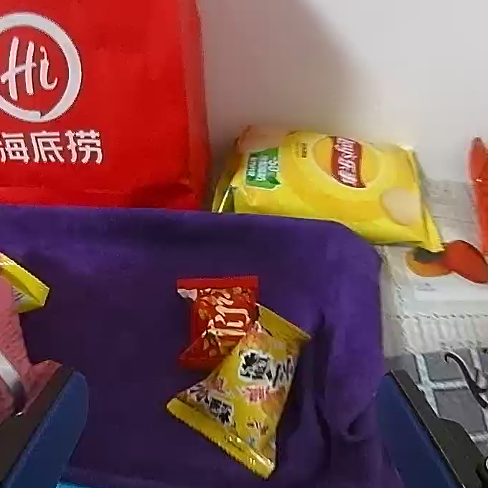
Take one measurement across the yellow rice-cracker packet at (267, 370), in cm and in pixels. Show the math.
Physical size: about 7.9 cm
Edges: (216, 443), (297, 328)
Size in the image = sqrt((297 - 216)^2 + (443 - 328)^2) = 141 px
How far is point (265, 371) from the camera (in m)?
0.217
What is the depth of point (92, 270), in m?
0.330
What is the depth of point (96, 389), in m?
0.259
